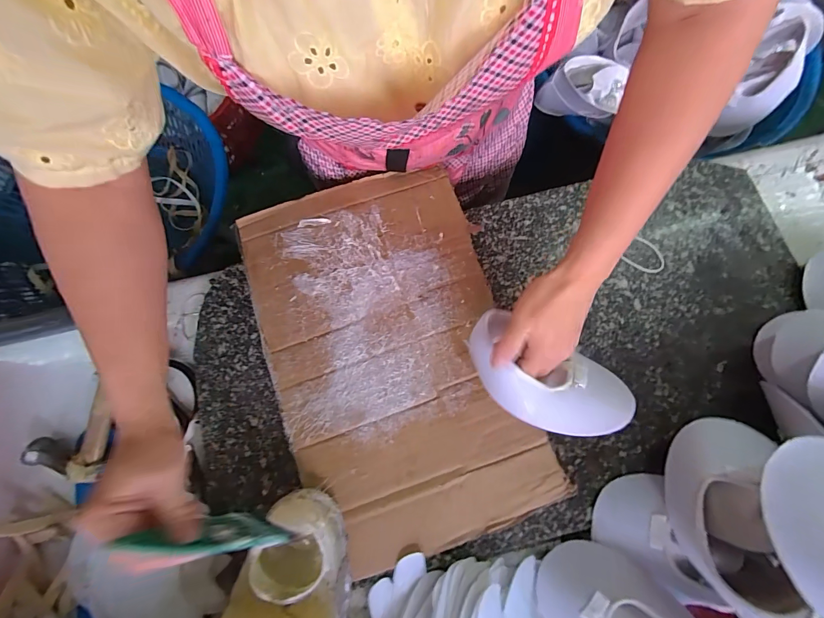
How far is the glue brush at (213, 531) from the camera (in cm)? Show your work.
Edge pixels: (112, 550), (278, 526)
Real size across the line of sight ≈ 12.6 cm
Size in pixels = √((278 − 112)² + (550 − 526)²) = 168 px
Focal length ≈ 360 px
Distance = focal length × real size / size in pixels = 360 × 12.6 / 168 = 27.0 cm
